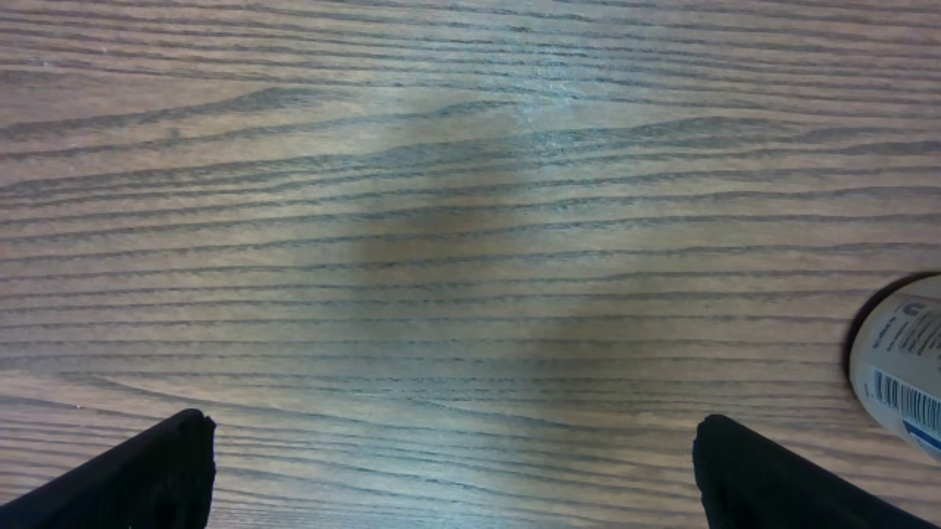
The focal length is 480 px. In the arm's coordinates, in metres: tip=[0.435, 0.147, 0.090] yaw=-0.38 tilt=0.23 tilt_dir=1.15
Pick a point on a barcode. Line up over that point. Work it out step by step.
Barcode: at (897, 396)
Spot straight below the gripper: (464, 303)
Error right in the picture ≈ 0.148 m
Error up in the picture ≈ -0.023 m
Picture right, in the arm's axes = (cos(yaw), sin(yaw)) = (cos(-0.38), sin(-0.38)) = (0.929, -0.371)
Picture up, in the arm's axes = (-sin(yaw), cos(yaw)) = (0.371, 0.929)
Move = error right × picture right + error up × picture up = 0.148 × (0.929, -0.371) + (-0.023) × (0.371, 0.929) = (0.129, -0.076) m
Target = tip + move = (0.435, 0.147) + (0.129, -0.076) = (0.564, 0.071) m
Distance to move = √(0.129² + (-0.076)²) = 0.150 m
Lined up before moving (within 0.02 m)? 0.150 ≥ 0.02, so no
